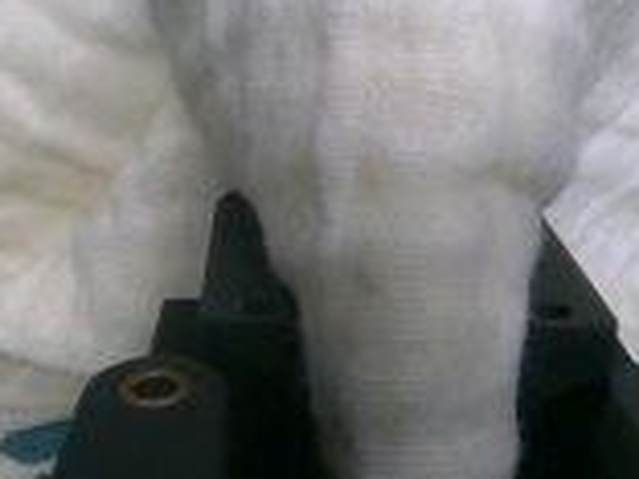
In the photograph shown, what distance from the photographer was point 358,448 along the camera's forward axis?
8.4 centimetres

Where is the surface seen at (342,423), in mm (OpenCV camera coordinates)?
(2, 18, 85)

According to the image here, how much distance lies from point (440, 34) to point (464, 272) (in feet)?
0.071

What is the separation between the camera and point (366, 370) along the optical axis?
0.272 feet

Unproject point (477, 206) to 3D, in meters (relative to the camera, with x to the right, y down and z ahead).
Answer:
(0.014, -0.003, 0.082)

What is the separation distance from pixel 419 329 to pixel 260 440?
1.9 cm

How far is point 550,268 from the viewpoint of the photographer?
9.4 centimetres

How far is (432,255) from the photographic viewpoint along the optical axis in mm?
82

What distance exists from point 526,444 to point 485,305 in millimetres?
15

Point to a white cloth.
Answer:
(423, 92)

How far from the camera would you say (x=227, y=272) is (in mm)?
90

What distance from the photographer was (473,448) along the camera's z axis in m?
0.083

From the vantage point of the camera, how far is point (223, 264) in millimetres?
91

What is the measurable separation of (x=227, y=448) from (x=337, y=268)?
0.86 inches

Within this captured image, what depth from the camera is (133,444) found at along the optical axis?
0.227 feet
